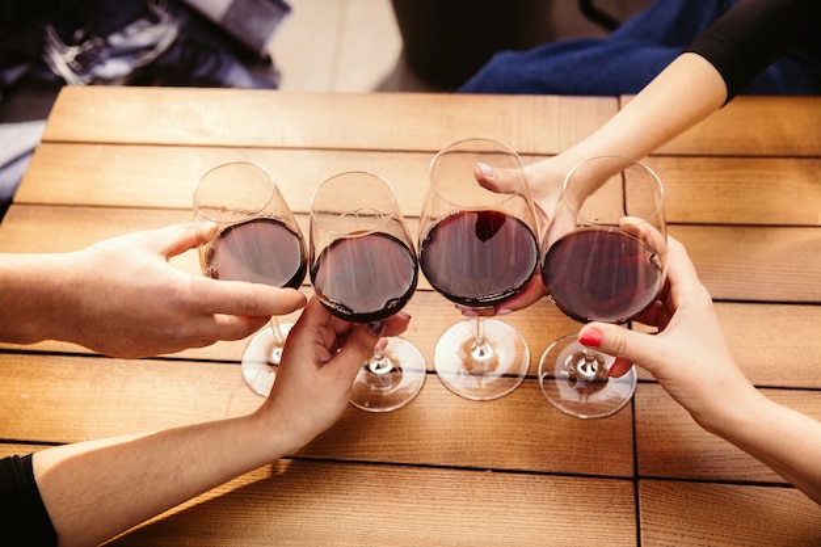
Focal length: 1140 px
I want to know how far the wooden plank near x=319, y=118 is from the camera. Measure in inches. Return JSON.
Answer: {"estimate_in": 59.3}
